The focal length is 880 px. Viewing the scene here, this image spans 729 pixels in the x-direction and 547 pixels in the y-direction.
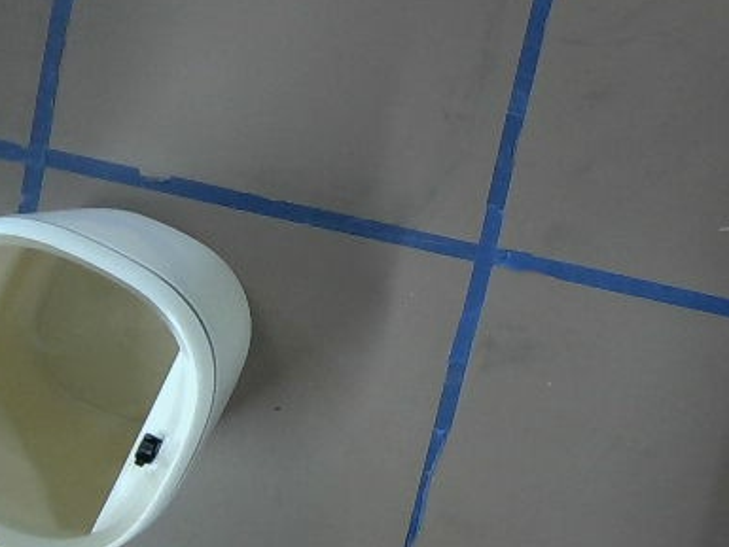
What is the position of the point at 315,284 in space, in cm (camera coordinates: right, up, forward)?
(-2.6, -0.6, 47.6)

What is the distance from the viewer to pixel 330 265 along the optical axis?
0.473 m

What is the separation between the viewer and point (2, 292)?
455 mm

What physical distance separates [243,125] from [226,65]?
0.032 meters

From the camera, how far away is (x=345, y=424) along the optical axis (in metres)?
0.487

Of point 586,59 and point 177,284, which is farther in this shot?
point 586,59

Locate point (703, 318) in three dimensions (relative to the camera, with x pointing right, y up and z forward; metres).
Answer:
(0.185, -0.025, 0.465)

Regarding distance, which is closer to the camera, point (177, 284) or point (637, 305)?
point (177, 284)

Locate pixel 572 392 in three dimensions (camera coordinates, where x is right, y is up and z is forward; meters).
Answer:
(0.115, -0.066, 0.476)

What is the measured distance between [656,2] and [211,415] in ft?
0.985

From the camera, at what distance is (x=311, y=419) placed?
48.8 cm

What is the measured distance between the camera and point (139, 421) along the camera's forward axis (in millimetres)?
489

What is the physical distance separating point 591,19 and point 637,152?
73 mm

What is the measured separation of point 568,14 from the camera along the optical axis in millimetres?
444

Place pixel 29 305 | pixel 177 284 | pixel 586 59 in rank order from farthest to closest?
pixel 29 305 → pixel 586 59 → pixel 177 284

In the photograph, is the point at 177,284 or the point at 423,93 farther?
the point at 423,93

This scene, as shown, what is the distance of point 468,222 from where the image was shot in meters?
0.465

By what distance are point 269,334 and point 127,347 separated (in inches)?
2.99

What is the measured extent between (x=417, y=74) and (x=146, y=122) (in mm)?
143

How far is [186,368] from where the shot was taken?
0.352 m

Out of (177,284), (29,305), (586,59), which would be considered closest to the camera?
(177,284)

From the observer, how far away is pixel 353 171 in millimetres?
465

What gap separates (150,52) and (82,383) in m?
0.181
